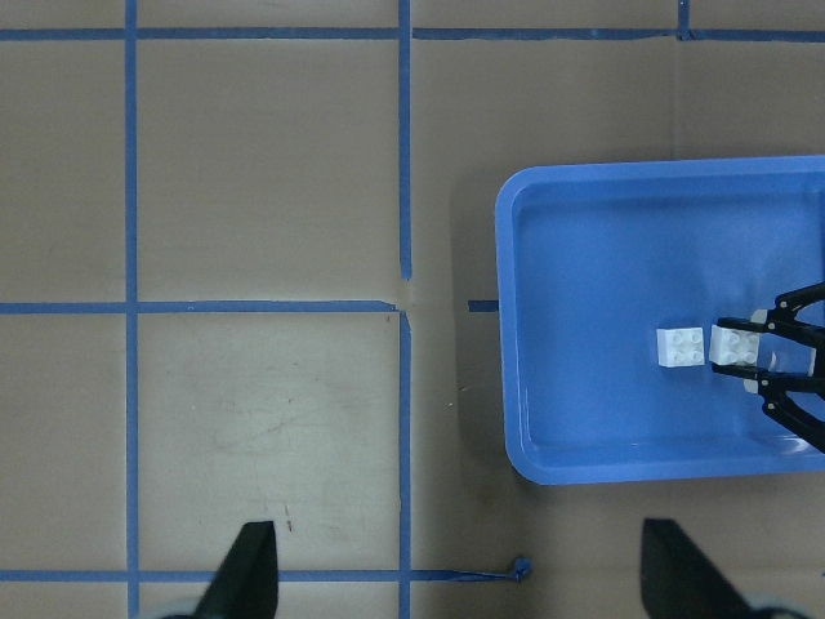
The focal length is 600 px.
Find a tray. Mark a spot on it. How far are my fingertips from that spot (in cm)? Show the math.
Where the fingertips would meet: pixel (462, 526), depth: about 16.0 cm
Tray: pixel (616, 252), depth: about 52.8 cm
Ahead = object depth - fingertip depth = 52.8 - 16.0 = 36.8 cm
Right of the fingertips: about 16.5 cm
Down from the fingertips: about -11.0 cm
Straight-line distance = sqrt(ahead^2 + right^2 + down^2) = sqrt(36.8^2 + 16.5^2 + (-11.0)^2) = 41.8 cm
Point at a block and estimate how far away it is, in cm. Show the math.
Pixel: (679, 347)
Edges: (657, 348), (702, 346)
Apparent size = sqrt((702 - 657)^2 + (348 - 346)^2) = 45 px
Actual size: about 3.6 cm
Depth = focal length * actual size / apparent size = 600 * 3.6 / 45 = 48.0 cm
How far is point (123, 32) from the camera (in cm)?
52.4
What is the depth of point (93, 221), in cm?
52.5
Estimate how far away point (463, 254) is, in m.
0.528
